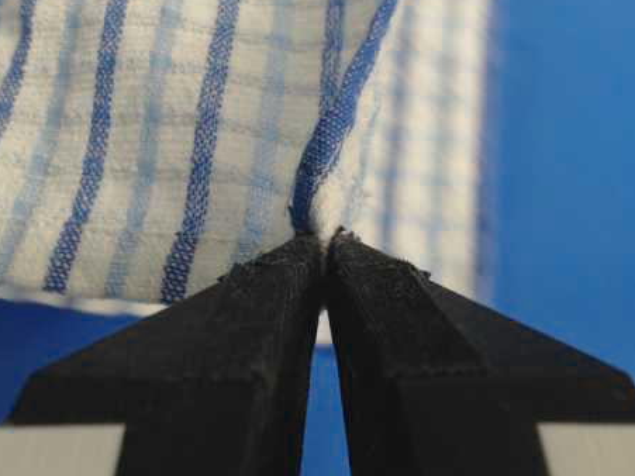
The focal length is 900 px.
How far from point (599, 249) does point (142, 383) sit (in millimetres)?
220

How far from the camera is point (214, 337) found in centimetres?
9.2

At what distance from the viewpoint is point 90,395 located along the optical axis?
76mm

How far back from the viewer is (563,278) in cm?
26.6

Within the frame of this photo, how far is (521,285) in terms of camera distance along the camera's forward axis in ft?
0.857

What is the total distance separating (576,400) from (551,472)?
10 millimetres

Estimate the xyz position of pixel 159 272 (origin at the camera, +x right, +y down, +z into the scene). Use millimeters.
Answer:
(-40, 9, 224)

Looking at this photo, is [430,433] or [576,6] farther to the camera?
[576,6]

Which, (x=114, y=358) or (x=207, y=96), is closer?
(x=114, y=358)

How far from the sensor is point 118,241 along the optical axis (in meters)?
0.224

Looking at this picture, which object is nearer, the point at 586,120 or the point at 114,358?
the point at 114,358

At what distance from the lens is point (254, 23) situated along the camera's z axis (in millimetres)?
257

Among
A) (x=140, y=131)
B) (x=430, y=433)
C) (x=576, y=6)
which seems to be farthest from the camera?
(x=576, y=6)

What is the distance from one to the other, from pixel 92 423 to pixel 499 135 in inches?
8.58

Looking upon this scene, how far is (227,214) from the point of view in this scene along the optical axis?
0.234 meters

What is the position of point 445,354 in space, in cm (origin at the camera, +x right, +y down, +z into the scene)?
(1.2, 1.1, 8.8)

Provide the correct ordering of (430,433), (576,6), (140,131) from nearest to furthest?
1. (430,433)
2. (140,131)
3. (576,6)

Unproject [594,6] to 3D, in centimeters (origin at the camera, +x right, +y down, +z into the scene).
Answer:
(9.2, -7.7, 29.9)

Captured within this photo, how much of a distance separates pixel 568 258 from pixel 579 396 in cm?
20.0

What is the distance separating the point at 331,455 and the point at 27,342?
0.266ft

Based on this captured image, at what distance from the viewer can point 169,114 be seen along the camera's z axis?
9.31 inches

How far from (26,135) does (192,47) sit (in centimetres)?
5.1

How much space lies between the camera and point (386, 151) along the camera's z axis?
0.257 metres
